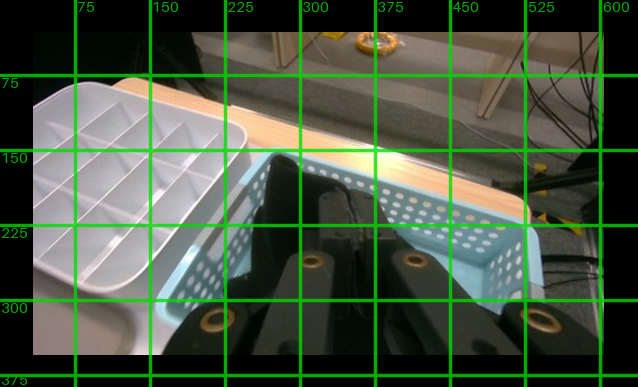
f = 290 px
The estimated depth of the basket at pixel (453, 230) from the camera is 32.5 centimetres.
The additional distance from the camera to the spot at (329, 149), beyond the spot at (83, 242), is 15.3 centimetres.
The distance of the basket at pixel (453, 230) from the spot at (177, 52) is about 153.3 centimetres.
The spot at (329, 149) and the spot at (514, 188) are 103.8 centimetres apart.
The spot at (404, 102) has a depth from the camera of 157.7 centimetres.
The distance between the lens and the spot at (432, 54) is 187.4 centimetres.
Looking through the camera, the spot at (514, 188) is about 117.3 centimetres away.
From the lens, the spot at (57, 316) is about 31.0 centimetres away.
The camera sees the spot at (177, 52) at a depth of 139.9 centimetres.
